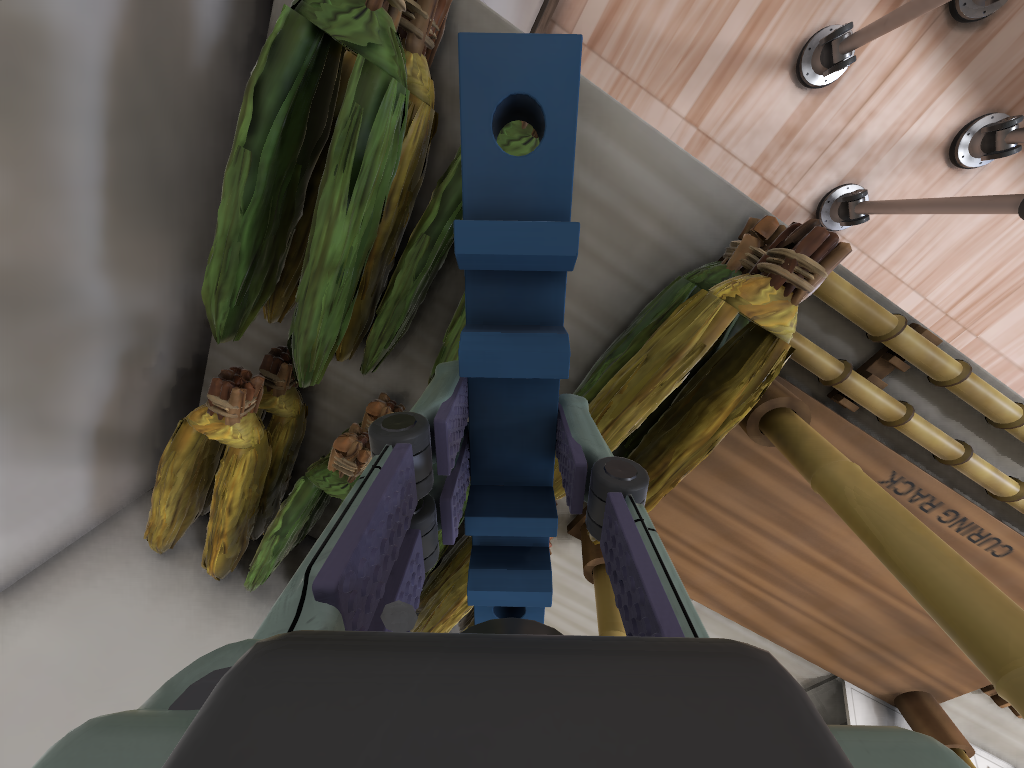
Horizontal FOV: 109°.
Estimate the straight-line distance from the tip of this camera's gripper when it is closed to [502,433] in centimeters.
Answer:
0.4

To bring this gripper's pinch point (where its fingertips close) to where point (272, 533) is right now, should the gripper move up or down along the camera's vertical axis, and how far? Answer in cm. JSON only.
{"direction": "down", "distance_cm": 9.9}

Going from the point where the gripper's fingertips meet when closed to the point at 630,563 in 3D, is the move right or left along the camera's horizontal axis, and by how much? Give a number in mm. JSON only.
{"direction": "right", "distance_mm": 24}

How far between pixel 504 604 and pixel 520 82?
0.552 ft

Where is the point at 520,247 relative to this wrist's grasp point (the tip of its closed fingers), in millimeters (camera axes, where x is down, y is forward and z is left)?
(-54, -38, -2)

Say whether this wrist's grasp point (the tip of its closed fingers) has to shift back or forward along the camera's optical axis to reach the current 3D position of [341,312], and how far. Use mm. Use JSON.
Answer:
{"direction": "forward", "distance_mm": 93}

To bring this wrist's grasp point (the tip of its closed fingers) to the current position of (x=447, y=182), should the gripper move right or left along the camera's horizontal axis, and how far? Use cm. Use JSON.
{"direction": "left", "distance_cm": 3.7}

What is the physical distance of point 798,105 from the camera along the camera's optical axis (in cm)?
77.2

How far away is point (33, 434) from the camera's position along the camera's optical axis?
237mm

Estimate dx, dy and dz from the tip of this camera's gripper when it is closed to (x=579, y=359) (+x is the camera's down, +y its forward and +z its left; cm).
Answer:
(-3.9, 16.0, -5.4)

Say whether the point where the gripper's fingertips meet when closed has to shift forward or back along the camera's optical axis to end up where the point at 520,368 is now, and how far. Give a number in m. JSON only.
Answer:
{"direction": "back", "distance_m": 0.027}

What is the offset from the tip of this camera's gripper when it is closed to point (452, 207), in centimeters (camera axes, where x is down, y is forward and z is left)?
(-12.3, 8.3, 3.5)

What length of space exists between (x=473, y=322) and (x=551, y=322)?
2.5cm

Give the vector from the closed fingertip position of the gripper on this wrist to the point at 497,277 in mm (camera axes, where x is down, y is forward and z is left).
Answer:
(-52, -18, 5)

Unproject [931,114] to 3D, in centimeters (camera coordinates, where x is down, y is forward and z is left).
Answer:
(-55.9, 75.4, -87.0)

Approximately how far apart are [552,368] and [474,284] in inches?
1.45

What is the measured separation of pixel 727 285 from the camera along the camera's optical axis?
0.191 m

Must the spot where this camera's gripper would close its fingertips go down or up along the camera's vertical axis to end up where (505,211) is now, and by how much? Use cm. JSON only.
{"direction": "up", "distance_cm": 7.0}

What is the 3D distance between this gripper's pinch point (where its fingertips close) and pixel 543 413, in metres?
0.014

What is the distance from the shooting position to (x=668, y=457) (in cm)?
22.0
